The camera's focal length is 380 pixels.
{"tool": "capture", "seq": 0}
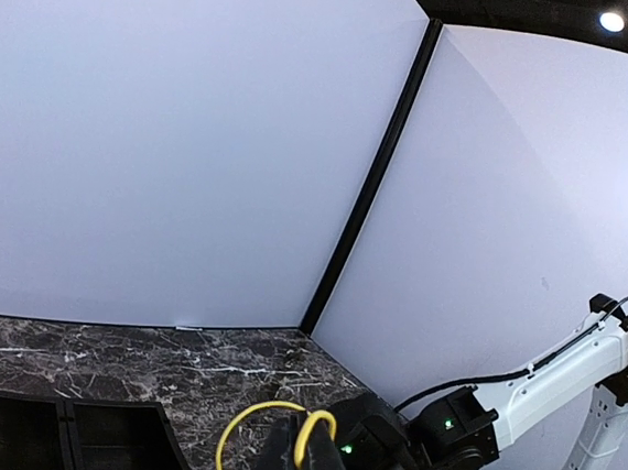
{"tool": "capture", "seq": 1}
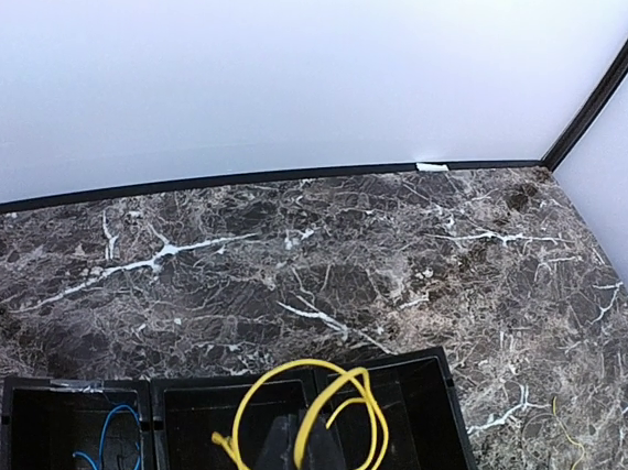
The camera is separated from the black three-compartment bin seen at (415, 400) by 32.8 cm.
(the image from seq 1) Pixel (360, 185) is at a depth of 52.2 cm.
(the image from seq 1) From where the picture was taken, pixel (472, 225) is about 53.1 cm away.
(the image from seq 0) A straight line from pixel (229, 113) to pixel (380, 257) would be 52.1 cm long.
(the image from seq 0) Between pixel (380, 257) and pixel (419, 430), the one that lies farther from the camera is pixel (380, 257).
